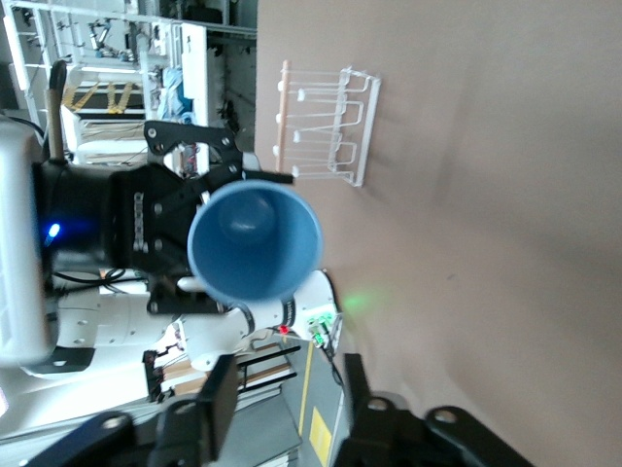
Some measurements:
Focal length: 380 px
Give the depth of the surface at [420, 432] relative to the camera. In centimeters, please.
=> 10.8 centimeters
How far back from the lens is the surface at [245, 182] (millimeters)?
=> 235 millimeters
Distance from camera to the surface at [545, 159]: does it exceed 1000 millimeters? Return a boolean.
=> False
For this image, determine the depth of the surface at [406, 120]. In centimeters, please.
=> 71.3 centimeters
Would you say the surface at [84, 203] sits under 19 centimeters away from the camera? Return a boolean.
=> False
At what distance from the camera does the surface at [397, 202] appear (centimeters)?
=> 76.5 centimeters
